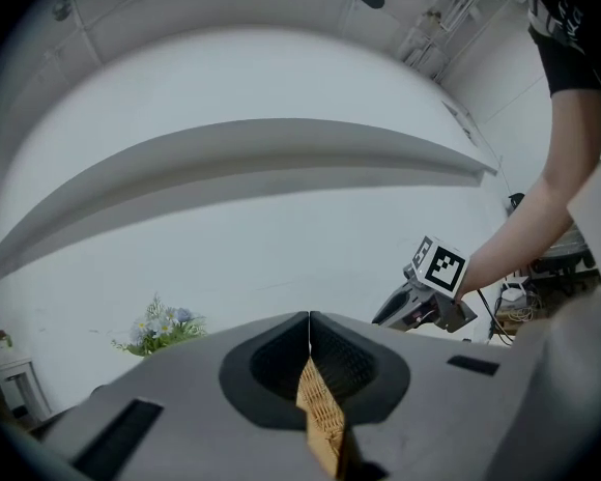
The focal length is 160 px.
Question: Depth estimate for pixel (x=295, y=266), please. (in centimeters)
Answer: 46.0 cm

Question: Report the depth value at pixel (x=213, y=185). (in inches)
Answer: 18.0 in

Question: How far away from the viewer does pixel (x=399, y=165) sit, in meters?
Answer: 0.662 m

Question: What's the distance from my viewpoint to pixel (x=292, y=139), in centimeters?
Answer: 45.3 cm

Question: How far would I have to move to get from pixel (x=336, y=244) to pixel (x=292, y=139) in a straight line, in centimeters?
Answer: 37.3 cm

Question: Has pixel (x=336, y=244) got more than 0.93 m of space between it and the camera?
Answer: no

